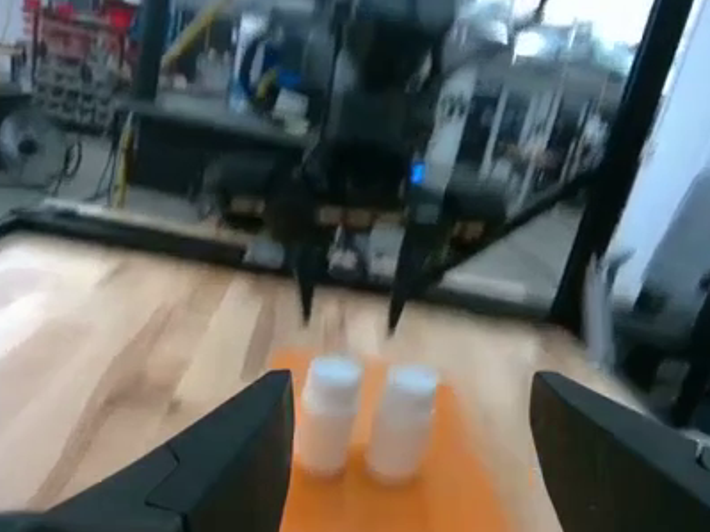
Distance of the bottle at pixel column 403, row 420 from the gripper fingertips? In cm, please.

29.4 centimetres

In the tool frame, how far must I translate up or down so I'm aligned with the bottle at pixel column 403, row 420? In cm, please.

16.0 centimetres down

